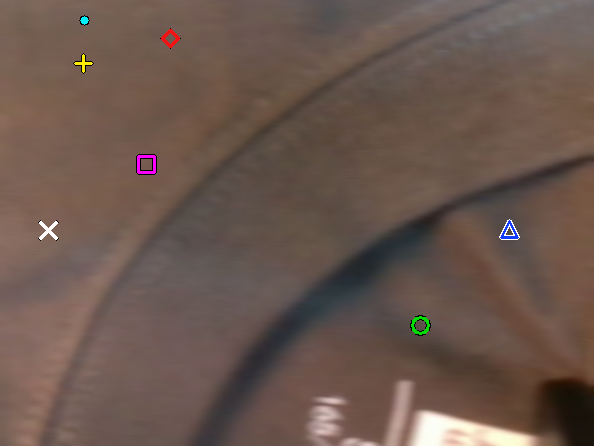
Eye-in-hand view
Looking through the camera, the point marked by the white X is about 0.116 m away.
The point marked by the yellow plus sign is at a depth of 0.112 m.
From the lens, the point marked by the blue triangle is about 0.107 m away.
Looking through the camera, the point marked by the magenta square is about 0.112 m away.
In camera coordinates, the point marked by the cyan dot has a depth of 0.110 m.
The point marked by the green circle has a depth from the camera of 0.112 m.
